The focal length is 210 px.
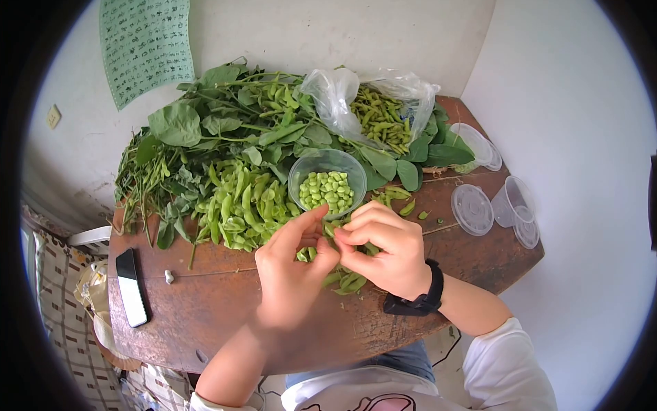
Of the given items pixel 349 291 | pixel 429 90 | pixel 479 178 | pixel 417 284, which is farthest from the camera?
pixel 479 178

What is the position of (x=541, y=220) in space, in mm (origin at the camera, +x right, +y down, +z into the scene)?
(597, 45, 365)

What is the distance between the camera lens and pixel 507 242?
347 mm

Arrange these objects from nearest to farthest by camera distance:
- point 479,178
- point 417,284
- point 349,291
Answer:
point 417,284
point 349,291
point 479,178

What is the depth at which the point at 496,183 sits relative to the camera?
1.338 feet

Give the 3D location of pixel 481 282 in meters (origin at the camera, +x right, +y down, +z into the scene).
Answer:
(0.293, 0.151, 0.311)

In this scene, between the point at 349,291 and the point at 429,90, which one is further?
the point at 429,90

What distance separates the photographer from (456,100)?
562 mm

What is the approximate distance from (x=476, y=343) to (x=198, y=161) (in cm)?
58.5

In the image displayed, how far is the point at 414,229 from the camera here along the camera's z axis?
20.1 centimetres

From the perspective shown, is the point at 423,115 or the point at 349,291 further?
the point at 423,115

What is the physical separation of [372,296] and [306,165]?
256mm

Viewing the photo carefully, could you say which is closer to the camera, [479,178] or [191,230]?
[191,230]

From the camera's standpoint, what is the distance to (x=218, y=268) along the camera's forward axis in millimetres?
306

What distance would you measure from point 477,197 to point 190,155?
62.7 centimetres

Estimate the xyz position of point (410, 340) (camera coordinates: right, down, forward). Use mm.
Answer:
(130, 222, 275)

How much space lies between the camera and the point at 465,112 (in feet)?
1.792

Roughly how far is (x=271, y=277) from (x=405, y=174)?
0.966 feet

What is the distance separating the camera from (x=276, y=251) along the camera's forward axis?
0.631 ft

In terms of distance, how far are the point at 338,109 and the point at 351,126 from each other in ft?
0.138

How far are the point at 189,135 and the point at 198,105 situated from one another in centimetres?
5.5

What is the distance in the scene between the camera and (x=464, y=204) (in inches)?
14.71

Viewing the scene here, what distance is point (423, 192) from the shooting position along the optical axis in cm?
38.6
